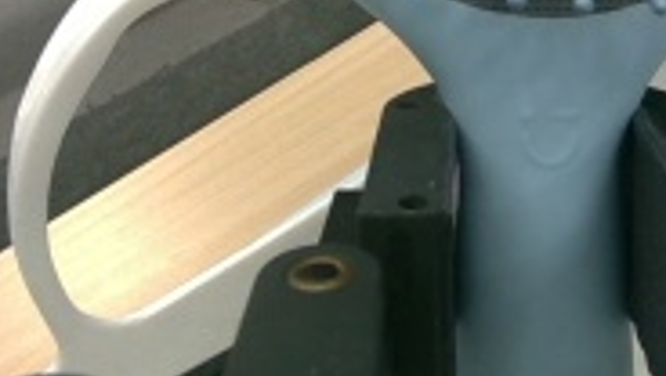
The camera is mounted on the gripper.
- If I'm looking through this camera, how far away is the surface at (432, 131)? Report lengths in centimetres. Reply in plain English.
- Looks like 9 centimeters.
- Tell me whether the surface at (255, 153) is closer to the camera than the surface at (258, 70).
- yes
- Looking at this photo, what's the depth of the surface at (229, 207)? Report lengths in centimetres. Reply in plain English.
- Close to 33 centimeters.
- How far is the surface at (30, 95) from where the picture was taken? Report lengths in centimetres. Reply in plain English.
- Its depth is about 11 centimeters.
- The surface at (504, 99) is how far from the camera? Report lengths in centimetres. Reply in plain English.
- Estimated at 9 centimeters.
